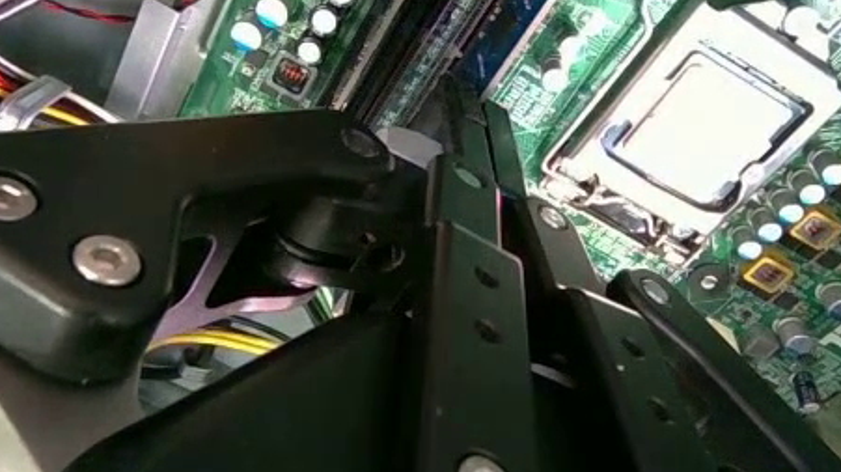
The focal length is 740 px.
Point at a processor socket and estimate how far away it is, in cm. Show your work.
Pixel: (715, 101)
Endpoints: (603, 221), (797, 14)
Span in the image = √((797 − 603)² + (221 − 14)²) = 284 px
Physical span ≈ 7.0 cm
Distance = focal length × physical span / span in the image = 740 × 7.0 / 284 = 18.2 cm
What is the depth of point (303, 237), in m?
0.11
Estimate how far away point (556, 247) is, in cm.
12.2
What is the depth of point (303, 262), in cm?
11.3
